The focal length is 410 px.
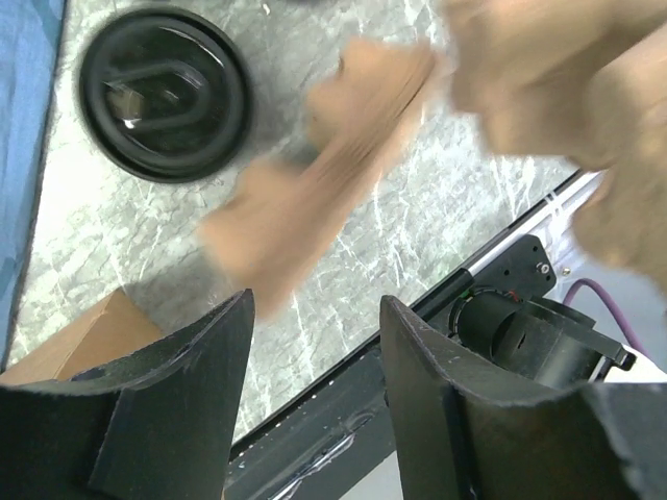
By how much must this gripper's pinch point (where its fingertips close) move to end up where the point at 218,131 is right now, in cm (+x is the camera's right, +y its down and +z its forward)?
(-5.4, -8.1, 6.3)

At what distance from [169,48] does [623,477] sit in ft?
0.748

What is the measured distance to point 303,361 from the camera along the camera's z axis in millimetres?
374

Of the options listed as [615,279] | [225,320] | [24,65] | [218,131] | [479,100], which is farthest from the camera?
[615,279]

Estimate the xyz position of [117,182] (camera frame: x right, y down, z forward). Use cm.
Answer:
(-15.7, -5.1, 29.6)

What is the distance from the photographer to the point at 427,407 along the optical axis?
0.255 feet

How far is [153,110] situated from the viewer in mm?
201

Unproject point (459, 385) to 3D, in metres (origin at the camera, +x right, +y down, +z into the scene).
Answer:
(0.021, 0.022, 0.068)

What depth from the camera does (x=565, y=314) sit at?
298mm

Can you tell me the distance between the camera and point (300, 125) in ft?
1.079

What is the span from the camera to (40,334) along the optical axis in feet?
0.990

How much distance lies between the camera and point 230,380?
0.386 ft

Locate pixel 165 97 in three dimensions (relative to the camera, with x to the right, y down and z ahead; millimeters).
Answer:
(-83, -77, 202)

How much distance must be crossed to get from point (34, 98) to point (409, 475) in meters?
0.315

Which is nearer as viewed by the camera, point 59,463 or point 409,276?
point 59,463

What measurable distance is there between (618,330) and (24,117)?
24.60 inches

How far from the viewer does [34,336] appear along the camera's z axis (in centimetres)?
30.1

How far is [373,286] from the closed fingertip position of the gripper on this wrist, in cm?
23.6

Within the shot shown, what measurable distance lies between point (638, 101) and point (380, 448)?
0.395m

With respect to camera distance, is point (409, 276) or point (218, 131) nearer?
point (218, 131)

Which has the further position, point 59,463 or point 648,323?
point 648,323

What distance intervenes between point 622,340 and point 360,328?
0.346 meters

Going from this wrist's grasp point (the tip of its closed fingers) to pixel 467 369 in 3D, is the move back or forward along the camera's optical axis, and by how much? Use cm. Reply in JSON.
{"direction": "back", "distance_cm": 6.9}

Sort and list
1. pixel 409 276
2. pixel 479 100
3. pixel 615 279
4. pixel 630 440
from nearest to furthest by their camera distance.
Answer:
pixel 630 440
pixel 479 100
pixel 409 276
pixel 615 279

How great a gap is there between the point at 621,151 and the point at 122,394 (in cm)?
13.5

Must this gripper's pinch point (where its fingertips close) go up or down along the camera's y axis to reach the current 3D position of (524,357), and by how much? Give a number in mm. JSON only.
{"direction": "down", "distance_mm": 58}

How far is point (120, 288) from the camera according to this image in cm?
31.2
